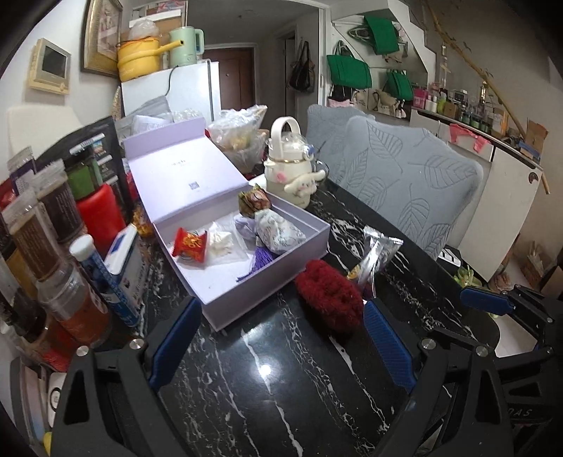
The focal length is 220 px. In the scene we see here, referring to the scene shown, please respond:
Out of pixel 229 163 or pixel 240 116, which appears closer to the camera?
pixel 229 163

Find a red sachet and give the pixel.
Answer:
(190, 243)

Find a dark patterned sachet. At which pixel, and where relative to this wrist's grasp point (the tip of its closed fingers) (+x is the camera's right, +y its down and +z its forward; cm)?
(254, 199), offset (-4.5, -10.1, 23.8)

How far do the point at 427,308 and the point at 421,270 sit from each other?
84 millimetres

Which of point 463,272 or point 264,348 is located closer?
point 264,348

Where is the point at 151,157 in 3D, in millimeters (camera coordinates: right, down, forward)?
(-305, -190, 421)

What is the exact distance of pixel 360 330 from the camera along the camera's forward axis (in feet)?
0.81

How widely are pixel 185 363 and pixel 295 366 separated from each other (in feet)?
0.43

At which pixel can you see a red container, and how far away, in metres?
[100, 218], 0.259 metres

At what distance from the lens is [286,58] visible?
229.3 centimetres

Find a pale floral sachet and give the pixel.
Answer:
[279,232]

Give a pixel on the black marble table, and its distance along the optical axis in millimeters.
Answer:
[267, 387], 194 millimeters

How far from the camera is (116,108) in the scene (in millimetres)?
472

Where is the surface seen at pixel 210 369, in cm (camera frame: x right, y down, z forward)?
(-8.1, 15.3, 20.7)

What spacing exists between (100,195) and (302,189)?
1.196 feet

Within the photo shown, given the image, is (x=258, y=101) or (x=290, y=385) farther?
(x=258, y=101)

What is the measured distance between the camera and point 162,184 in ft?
1.27

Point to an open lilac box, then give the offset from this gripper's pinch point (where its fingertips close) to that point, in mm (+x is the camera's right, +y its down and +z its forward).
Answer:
(309,246), offset (43, -22, 183)

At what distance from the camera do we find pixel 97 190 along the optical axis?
9.82 inches

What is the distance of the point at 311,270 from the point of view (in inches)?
10.46

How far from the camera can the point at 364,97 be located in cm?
179.6

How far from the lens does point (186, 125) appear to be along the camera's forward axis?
1.516 feet

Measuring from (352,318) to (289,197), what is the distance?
270mm
